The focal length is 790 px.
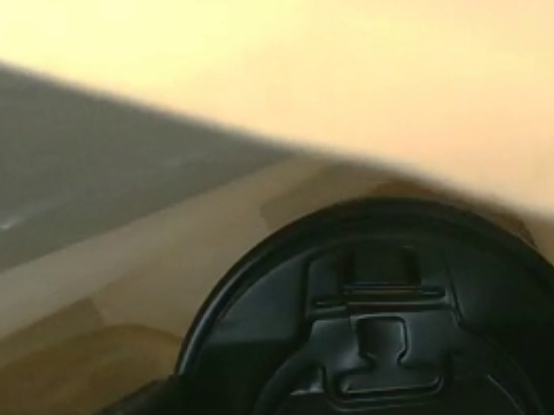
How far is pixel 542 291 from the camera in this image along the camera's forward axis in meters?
0.13

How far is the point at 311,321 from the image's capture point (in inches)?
5.44

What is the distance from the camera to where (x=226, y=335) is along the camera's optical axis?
141 millimetres

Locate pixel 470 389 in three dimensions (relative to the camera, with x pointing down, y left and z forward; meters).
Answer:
(0.032, -0.034, 0.135)

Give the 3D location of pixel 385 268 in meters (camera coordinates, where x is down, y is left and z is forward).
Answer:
(0.011, -0.019, 0.137)

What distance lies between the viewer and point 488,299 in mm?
134

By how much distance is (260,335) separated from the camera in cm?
14.0

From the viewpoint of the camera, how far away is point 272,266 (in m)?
0.14

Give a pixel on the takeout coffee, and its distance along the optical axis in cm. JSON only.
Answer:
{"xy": [391, 401], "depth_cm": 13.7}

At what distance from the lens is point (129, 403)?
13.6cm

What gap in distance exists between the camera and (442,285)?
0.14m

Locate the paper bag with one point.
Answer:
(283, 19)
